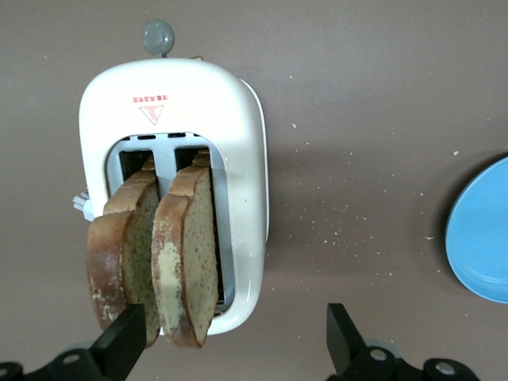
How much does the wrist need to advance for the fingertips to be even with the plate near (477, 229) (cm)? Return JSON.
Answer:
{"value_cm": 21.5}
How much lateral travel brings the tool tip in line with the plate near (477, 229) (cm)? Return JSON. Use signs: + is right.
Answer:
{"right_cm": 28.4}
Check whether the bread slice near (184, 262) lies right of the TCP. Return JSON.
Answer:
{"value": false}
